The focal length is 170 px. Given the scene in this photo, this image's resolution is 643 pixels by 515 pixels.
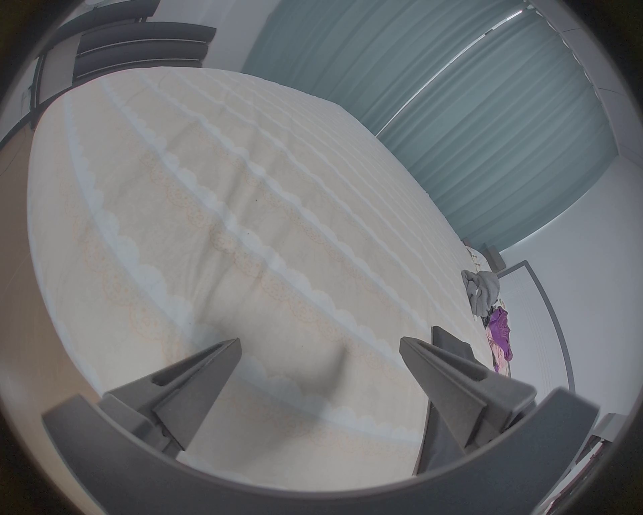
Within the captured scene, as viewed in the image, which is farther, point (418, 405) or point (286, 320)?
point (418, 405)

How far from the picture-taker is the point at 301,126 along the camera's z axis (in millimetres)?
318

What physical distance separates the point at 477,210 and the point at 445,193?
35.6 centimetres

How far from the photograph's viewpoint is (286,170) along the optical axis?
0.679 feet

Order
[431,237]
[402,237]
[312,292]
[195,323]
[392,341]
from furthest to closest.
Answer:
[431,237] > [402,237] > [392,341] > [312,292] > [195,323]

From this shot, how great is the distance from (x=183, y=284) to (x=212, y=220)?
0.055m

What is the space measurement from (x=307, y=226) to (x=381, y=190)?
29.8cm

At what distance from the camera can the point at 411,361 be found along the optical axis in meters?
0.079

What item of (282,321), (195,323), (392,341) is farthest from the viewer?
(392,341)

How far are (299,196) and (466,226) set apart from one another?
188.0cm

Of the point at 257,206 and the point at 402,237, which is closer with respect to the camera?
the point at 257,206

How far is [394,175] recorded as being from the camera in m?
0.591

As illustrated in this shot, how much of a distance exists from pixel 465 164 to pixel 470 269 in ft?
3.102

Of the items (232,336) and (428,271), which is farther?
(428,271)

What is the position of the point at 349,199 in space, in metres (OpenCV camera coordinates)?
(0.044, -0.092, 0.266)

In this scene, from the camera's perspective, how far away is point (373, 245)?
0.796ft

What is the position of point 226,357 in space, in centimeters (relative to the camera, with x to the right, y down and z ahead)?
(-4.8, 5.0, 7.3)

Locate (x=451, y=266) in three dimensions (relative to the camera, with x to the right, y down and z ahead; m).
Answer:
(0.439, 0.029, 0.501)

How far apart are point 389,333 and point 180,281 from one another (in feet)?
0.660

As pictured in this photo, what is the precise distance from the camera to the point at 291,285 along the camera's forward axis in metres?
0.139

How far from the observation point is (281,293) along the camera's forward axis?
0.130 metres

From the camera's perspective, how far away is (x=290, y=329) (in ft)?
0.394

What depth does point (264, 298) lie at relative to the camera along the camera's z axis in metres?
0.120
